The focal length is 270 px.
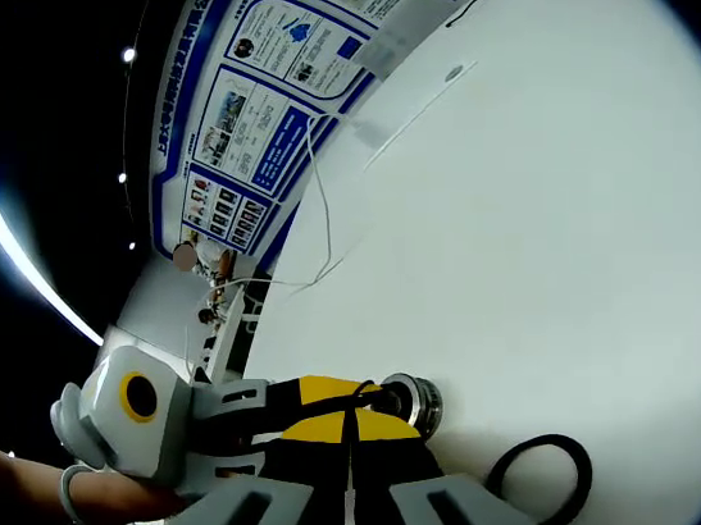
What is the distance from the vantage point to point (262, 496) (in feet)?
0.144

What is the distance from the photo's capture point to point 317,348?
11.85 inches

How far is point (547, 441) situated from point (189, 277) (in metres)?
4.803

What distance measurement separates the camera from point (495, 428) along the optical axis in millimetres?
94

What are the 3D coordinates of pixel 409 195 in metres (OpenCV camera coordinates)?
(0.062, -0.072, 0.277)

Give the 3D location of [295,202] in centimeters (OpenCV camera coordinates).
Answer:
(-58.9, -64.6, 283.3)

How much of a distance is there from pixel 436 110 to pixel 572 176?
0.263 metres

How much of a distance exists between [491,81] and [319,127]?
216.5cm

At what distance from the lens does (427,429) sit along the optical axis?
11.9 centimetres

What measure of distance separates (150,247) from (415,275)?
4.962 m

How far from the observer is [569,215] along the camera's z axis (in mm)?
107

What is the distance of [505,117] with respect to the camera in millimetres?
184

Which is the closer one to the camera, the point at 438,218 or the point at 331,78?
the point at 438,218

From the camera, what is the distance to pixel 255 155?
2.369 m

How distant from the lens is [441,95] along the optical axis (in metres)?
0.329

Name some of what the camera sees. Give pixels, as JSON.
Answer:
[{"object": "loose black rubber ring", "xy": [549, 480]}]

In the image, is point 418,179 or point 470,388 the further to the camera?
point 418,179

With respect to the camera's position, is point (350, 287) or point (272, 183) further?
point (272, 183)
